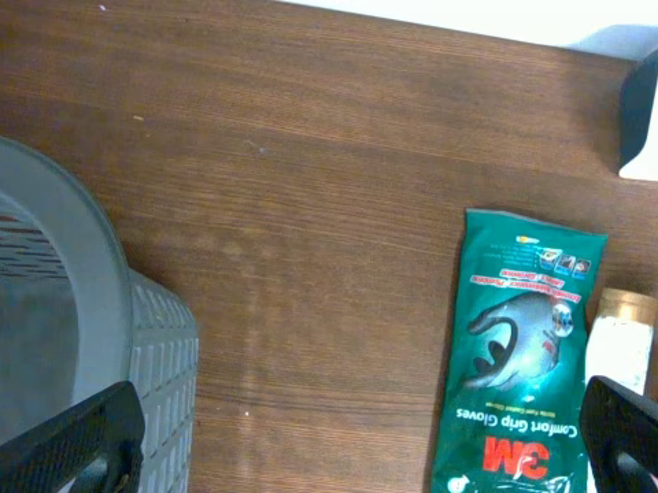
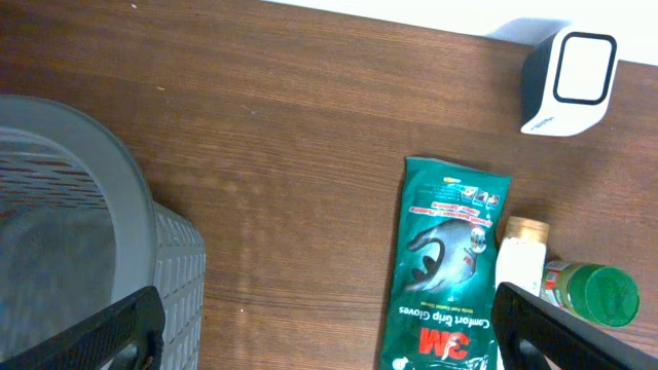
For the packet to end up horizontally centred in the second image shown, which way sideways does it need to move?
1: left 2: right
1
